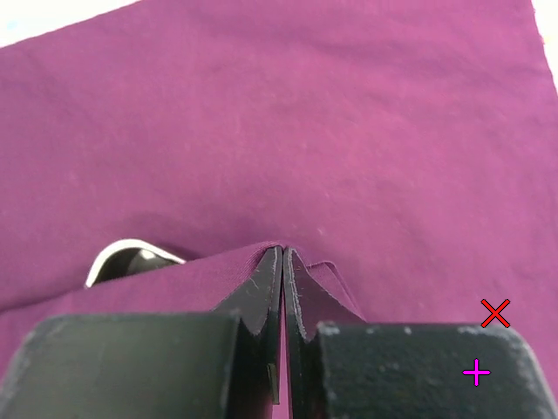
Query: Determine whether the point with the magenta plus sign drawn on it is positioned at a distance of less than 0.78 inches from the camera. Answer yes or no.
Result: No.
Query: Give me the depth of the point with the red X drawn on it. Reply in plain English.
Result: Approximately 11.1 inches.
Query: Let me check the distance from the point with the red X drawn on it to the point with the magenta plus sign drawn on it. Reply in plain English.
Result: Roughly 11.9 inches.
